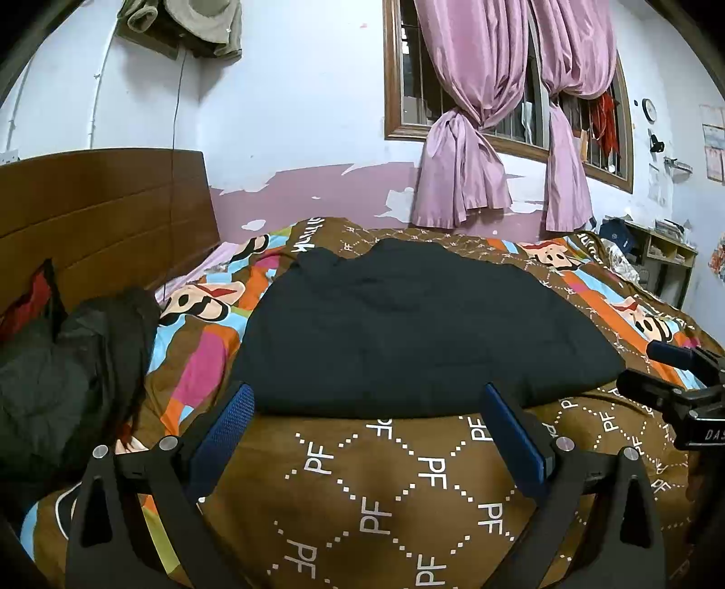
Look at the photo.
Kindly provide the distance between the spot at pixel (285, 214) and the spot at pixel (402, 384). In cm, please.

The direct distance between the spot at pixel (285, 214) and the spot at pixel (402, 384) works out to 118.6 centimeters.

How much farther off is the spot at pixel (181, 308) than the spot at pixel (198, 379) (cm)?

The spot at pixel (181, 308) sits deeper in the scene than the spot at pixel (198, 379), by 16.0 centimeters.

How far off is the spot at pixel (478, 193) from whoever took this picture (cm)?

The spot at pixel (478, 193) is at a depth of 112.0 centimeters.

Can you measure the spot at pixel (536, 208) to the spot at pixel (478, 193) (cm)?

The straight-line distance between the spot at pixel (536, 208) and the spot at pixel (478, 193) is 42.8 centimeters.

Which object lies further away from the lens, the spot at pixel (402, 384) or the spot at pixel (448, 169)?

Of the spot at pixel (402, 384) and the spot at pixel (448, 169), the camera is farther from the spot at pixel (448, 169).

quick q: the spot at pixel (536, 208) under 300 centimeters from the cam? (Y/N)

Y

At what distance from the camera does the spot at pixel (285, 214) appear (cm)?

The spot at pixel (285, 214) has a depth from the camera of 124.3 centimeters.

